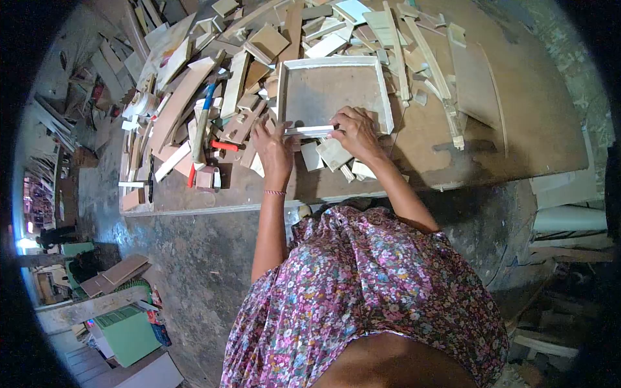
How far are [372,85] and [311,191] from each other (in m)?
0.294

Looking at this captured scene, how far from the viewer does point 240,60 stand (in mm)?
479

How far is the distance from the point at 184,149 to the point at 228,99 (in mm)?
200

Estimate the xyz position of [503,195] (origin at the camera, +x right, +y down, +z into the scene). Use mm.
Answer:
(1739, 17, 1154)

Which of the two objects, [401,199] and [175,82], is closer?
[401,199]

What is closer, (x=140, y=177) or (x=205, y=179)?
(x=205, y=179)

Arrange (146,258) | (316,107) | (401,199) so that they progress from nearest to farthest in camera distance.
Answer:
(401,199) → (316,107) → (146,258)

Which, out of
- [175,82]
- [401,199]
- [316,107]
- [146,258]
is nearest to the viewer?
[401,199]

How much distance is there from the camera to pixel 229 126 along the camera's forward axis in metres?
0.474

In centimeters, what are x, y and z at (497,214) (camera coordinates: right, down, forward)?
(165.3, 18.9, 117.6)

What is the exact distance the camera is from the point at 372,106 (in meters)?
0.394

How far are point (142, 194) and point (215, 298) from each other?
1396 millimetres

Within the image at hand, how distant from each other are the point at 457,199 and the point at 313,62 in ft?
4.678

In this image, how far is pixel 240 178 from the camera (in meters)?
0.492

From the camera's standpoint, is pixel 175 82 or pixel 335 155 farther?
pixel 175 82

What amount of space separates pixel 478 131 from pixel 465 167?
132mm

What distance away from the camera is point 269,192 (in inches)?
13.94

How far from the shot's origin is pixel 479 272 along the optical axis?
111.7 centimetres

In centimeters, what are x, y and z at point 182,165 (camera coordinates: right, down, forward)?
(-40.1, -8.9, 52.5)

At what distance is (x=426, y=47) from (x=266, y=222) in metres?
0.658

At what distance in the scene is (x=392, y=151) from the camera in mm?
433

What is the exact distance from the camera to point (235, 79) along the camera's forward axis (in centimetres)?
47.9

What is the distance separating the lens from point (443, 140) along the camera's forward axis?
0.423 meters
